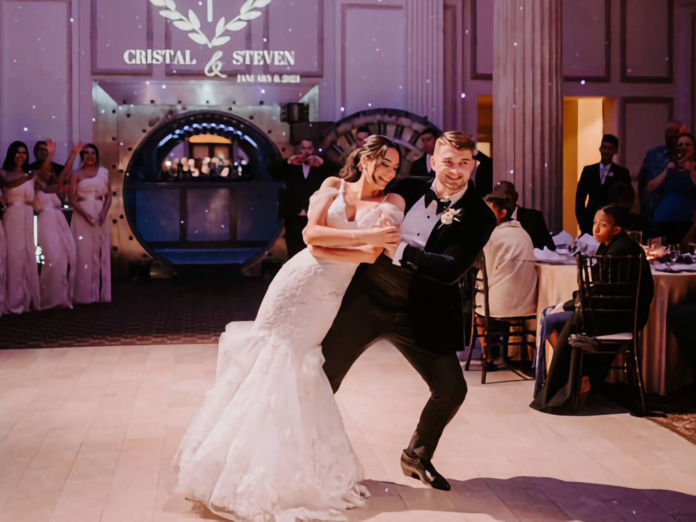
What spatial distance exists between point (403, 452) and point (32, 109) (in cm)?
772

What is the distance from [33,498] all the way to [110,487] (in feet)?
0.88

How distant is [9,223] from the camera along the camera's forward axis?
7160 millimetres

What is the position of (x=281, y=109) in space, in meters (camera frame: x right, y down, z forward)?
(-0.82, -1.84, 9.57)

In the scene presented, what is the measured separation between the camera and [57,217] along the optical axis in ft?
24.6

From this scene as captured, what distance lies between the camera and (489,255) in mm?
4689

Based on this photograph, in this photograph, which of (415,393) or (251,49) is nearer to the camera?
(415,393)

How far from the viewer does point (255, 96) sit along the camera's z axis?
31.4ft

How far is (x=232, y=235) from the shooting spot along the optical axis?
1142 cm

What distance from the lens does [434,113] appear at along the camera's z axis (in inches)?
384

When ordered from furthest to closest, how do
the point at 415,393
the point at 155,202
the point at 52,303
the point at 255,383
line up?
the point at 155,202, the point at 52,303, the point at 415,393, the point at 255,383

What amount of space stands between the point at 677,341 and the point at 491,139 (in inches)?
423

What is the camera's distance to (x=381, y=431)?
3.67m

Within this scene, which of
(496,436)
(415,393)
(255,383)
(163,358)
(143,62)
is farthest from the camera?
(143,62)

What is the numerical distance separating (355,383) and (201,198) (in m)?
7.09

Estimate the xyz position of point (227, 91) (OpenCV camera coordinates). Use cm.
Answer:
(-146, -205, 952)

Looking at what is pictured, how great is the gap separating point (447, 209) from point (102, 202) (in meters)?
5.88

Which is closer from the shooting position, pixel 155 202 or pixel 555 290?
pixel 555 290

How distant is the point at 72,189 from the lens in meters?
7.78

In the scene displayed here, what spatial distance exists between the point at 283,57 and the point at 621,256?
6558mm

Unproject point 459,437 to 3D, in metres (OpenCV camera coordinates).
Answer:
(0.51, 0.80, 3.58)

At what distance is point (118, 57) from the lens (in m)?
9.30

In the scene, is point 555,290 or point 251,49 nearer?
point 555,290
